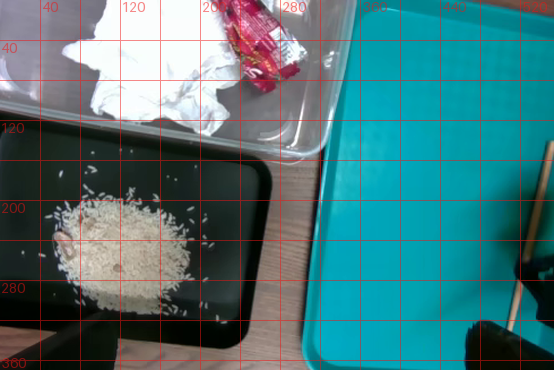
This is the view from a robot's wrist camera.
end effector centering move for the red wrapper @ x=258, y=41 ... 3 cm left and 6 cm up.
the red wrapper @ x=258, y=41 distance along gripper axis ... 30 cm.
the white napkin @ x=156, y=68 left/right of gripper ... Left.
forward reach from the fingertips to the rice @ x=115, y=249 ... 24 cm.
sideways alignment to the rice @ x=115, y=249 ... 18 cm left.
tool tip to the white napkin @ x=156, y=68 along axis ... 28 cm.
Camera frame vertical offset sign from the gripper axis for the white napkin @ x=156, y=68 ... Up.
